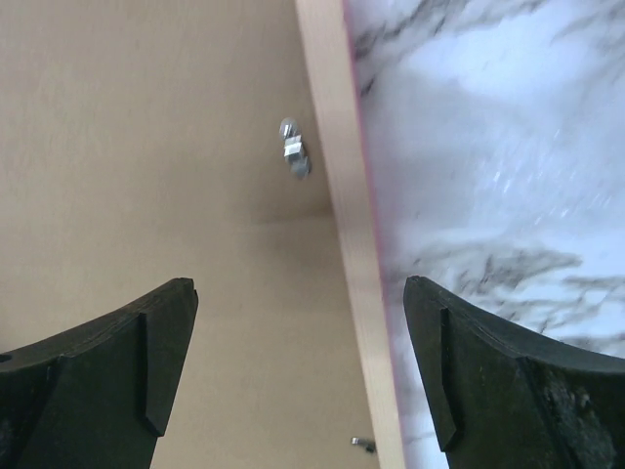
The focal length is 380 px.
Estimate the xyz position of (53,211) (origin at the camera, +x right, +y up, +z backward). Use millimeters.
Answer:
(-149, 14, -215)

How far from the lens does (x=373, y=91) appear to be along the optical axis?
154 millimetres

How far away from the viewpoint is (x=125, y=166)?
19.3 centimetres

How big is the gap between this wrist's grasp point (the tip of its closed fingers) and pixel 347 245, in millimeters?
41

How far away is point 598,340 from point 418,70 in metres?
0.156

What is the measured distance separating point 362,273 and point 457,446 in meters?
0.096

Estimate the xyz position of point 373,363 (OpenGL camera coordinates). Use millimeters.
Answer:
(32, -69, -208)

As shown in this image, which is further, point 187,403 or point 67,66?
point 187,403

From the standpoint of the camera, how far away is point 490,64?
142 millimetres

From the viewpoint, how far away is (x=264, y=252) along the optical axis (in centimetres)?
20.0

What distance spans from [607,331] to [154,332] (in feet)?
0.660

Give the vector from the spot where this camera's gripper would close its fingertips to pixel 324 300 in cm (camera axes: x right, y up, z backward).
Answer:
(1.1, -1.5, -5.7)

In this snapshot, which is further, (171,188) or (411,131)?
(171,188)

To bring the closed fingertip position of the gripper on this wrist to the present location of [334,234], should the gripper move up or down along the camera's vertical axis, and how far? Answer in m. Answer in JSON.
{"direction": "up", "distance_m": 0.020}

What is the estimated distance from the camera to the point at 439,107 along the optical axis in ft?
0.499

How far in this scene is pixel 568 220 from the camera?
16.2 centimetres

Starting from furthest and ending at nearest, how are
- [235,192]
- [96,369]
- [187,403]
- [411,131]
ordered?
1. [187,403]
2. [235,192]
3. [411,131]
4. [96,369]

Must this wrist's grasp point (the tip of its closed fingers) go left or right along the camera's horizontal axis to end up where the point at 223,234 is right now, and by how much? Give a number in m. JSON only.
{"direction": "left", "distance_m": 0.042}

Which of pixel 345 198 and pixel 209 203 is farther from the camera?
pixel 209 203

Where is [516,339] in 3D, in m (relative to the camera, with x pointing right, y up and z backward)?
(0.044, -0.023, -0.084)

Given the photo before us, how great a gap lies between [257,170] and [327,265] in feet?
0.193

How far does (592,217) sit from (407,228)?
0.076 m

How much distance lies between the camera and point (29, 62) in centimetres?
17.7

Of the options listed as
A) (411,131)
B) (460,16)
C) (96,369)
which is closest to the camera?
(96,369)

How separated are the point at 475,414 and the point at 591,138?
0.120 meters

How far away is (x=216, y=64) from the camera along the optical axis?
0.530 feet

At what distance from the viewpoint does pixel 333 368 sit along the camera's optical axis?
22.8 cm
